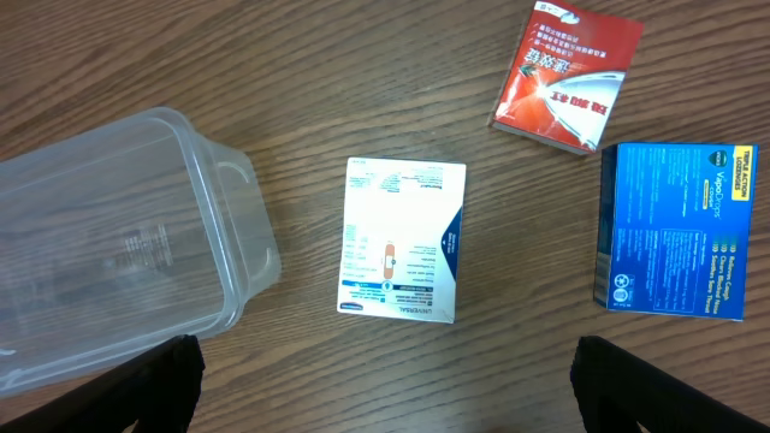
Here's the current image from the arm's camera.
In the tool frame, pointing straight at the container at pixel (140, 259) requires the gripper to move down.
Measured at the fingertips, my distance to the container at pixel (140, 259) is 31.2 cm.
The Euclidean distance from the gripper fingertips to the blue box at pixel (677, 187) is 25.2 cm.
